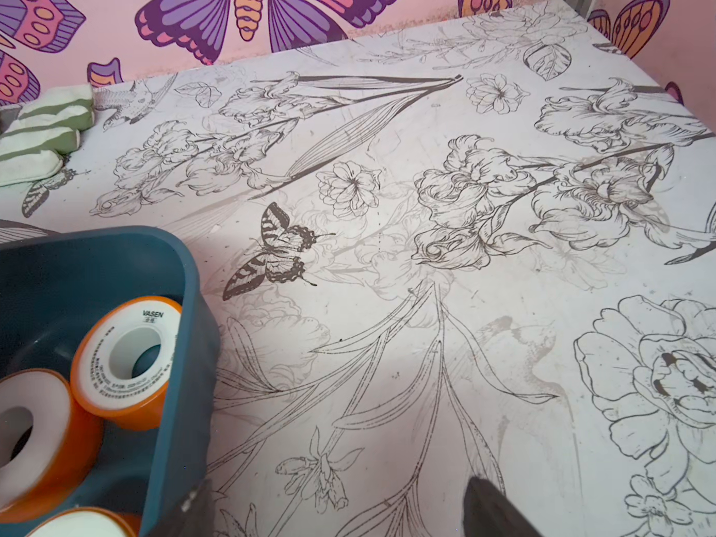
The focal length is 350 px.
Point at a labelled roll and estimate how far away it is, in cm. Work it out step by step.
Pixel: (126, 398)
Opposite edges: (111, 420), (134, 299)
Span in the image = sqrt((134 - 111)^2 + (420 - 299)^2) = 123 px
Actual span: about 6.8 cm
Distance = focal length * actual span / span in the image = 350 * 6.8 / 123 = 19.3 cm
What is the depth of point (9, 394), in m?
0.190
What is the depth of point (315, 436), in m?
0.193
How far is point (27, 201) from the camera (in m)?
0.328
